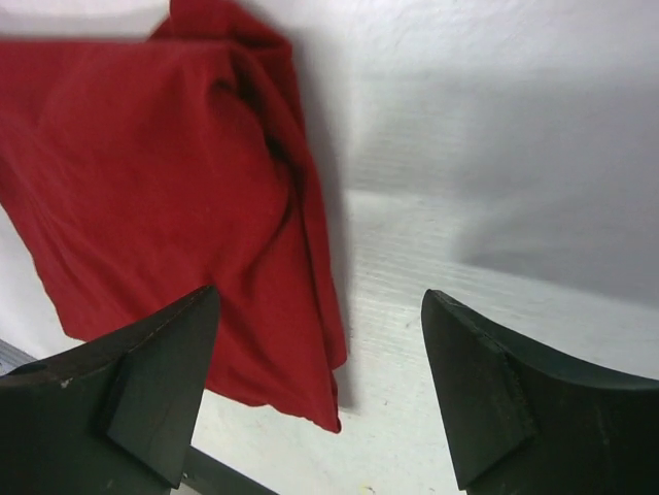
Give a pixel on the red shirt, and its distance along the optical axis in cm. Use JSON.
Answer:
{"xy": [154, 186], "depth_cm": 18.7}

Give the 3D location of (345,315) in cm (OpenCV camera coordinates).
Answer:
(0.9, 3.6, 21.1)

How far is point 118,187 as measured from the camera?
0.647ft

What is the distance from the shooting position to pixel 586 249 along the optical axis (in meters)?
0.14

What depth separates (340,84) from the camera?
14.5cm

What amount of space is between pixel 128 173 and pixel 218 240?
53mm

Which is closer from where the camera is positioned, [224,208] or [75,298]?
[224,208]

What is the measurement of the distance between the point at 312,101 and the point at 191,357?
101mm

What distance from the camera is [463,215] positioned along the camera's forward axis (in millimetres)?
150

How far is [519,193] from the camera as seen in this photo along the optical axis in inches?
5.33

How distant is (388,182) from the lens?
157 millimetres

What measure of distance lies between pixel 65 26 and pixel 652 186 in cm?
25.2

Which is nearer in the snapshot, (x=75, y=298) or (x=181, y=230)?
(x=181, y=230)

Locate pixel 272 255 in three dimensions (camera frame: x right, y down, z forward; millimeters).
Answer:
(-25, 4, 182)

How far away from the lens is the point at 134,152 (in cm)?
17.7

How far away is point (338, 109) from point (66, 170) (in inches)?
5.82

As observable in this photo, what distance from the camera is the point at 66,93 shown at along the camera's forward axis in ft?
0.58

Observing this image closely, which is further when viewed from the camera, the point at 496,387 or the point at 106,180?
the point at 106,180
